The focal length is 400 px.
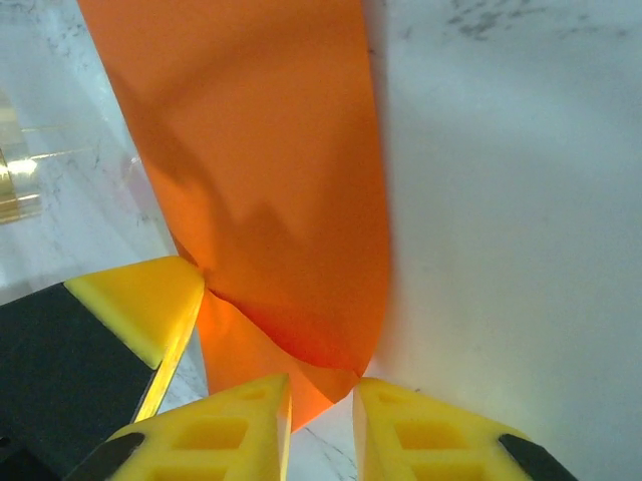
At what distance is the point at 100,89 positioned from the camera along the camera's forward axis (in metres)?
0.155

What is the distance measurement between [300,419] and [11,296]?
619 millimetres

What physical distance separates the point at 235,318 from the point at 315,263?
0.160ft

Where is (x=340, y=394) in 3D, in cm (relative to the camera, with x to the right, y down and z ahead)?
(0.5, 4.0, 10.4)

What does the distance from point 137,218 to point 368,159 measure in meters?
0.131

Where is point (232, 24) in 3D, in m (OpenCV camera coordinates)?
(-0.019, -0.047, 0.083)

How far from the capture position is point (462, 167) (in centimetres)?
6.5

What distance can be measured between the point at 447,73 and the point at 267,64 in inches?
1.51

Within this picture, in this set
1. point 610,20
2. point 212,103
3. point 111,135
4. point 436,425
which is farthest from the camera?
point 111,135

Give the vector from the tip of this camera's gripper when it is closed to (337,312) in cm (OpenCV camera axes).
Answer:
(0.3, -1.9, 0.3)

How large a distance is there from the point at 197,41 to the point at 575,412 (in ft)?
0.354

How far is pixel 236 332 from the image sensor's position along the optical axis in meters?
0.133

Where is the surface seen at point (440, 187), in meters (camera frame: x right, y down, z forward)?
(0.021, -0.010, 0.069)

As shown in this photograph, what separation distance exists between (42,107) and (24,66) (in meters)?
0.024

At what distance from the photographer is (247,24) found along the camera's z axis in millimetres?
80

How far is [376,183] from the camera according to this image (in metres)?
0.077

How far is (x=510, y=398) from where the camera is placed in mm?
73

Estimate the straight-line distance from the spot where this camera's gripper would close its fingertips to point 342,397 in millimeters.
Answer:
13

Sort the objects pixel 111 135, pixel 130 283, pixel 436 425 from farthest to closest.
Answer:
pixel 111 135, pixel 130 283, pixel 436 425

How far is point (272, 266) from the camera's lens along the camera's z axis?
4.18 inches

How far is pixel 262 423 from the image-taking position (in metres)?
0.067

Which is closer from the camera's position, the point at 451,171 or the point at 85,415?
the point at 451,171

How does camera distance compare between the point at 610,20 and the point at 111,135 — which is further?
the point at 111,135

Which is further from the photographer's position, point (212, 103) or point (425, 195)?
point (212, 103)

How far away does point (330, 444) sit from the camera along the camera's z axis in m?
0.123

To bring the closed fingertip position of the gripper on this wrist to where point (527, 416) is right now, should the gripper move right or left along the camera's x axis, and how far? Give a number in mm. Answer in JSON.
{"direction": "right", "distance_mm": 37}

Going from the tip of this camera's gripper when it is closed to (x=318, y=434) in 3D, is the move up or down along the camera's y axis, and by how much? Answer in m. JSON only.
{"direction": "down", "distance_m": 0.025}
